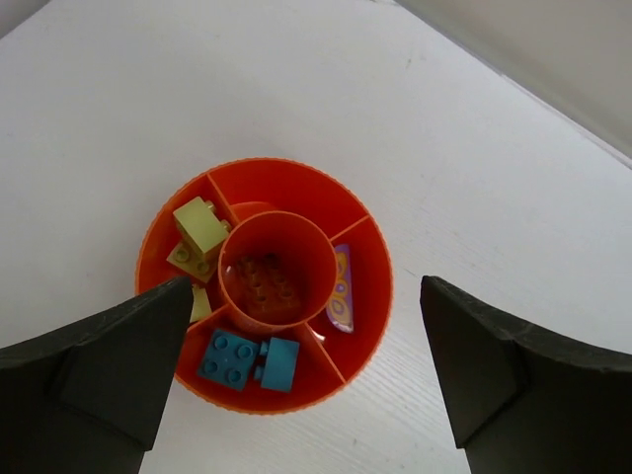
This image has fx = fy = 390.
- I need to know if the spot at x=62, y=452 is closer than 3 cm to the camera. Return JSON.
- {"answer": false}
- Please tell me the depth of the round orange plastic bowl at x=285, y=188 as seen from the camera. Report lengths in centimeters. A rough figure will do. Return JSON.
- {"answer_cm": 27}
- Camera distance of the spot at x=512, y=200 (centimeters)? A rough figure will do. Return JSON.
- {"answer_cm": 40}
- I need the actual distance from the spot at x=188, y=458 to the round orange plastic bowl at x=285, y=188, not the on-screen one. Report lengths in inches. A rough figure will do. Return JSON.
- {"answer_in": 8}
